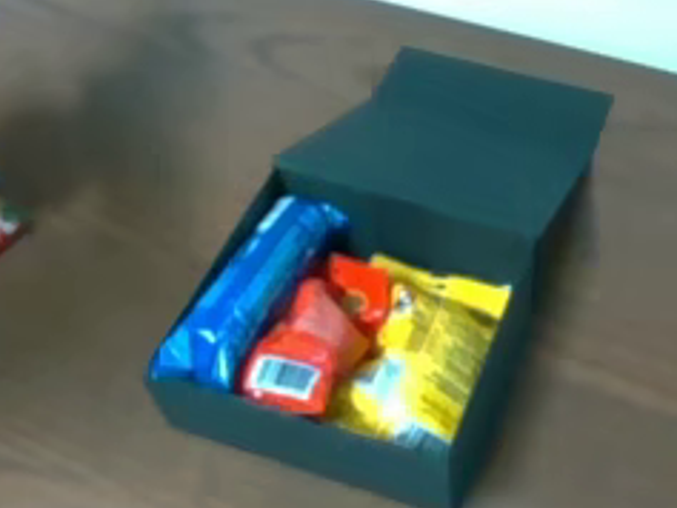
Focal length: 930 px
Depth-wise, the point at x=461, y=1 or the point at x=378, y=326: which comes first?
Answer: The point at x=378, y=326.
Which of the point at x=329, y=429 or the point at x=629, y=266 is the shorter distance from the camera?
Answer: The point at x=329, y=429.
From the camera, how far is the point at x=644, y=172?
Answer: 743 mm.
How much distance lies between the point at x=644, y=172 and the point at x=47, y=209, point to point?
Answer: 480 mm.
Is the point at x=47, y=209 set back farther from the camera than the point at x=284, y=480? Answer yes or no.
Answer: Yes.
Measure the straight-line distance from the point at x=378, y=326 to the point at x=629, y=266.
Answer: 210 mm.
